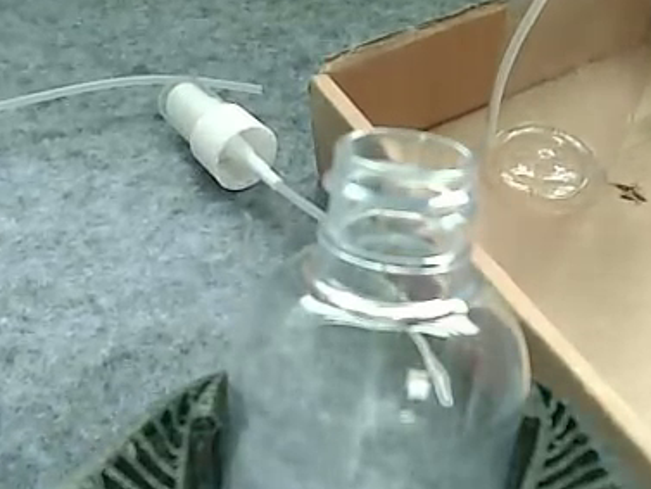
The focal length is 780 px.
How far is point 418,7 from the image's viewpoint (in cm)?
31.4

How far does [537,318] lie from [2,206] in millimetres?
170

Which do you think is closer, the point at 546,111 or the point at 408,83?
the point at 546,111

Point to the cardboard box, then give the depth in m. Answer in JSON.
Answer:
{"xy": [579, 299], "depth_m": 0.222}

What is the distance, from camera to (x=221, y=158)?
0.781 feet

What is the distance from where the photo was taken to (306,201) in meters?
0.229

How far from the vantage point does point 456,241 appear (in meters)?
0.103

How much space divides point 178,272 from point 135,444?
0.419 feet

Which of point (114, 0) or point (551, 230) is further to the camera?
point (114, 0)

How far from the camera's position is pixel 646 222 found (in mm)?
240

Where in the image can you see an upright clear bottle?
(398, 209)

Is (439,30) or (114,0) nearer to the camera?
(439,30)

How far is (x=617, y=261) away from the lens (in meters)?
0.231

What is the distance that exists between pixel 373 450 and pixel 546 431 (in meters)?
0.026

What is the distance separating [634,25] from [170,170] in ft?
0.479

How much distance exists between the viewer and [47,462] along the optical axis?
194 mm

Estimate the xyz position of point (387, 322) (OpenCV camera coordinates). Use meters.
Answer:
(0.008, 0.010, 0.102)

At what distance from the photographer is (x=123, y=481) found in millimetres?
97

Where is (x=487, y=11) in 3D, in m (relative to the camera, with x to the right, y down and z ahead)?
(0.051, -0.074, 0.246)
